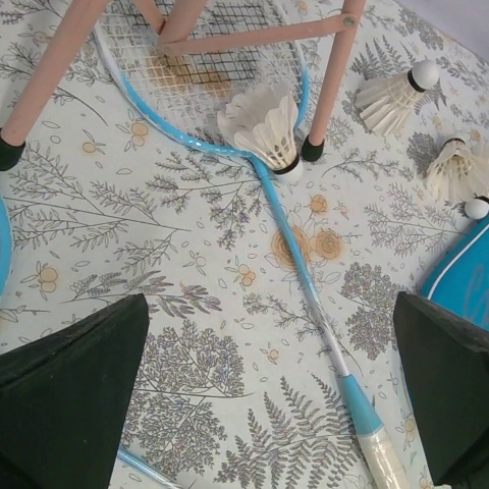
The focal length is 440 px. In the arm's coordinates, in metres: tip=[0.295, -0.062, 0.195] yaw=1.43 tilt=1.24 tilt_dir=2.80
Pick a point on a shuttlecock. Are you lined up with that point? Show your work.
Shuttlecock: pixel (390, 94)
Spot straight below the gripper: (140, 347)
Offset right in the picture ≈ 0.215 m
Offset up in the picture ≈ 0.259 m
Picture right, in the arm's axes = (cos(yaw), sin(yaw)) = (cos(1.43), sin(1.43)) = (0.140, 0.990)
Picture up, in the arm's axes = (-sin(yaw), cos(yaw)) = (-0.990, 0.140)
Move = offset right · picture right + offset up · picture up = 0.215 · (0.140, 0.990) + 0.259 · (-0.990, 0.140) = (-0.226, 0.249) m
New position = tip + move = (0.295, -0.062) + (-0.226, 0.249) = (0.069, 0.187) m
Length of the move = √((-0.226)² + 0.249²) = 0.336 m
Lined up (within 0.02 m)? 0.336 ≥ 0.02, so no
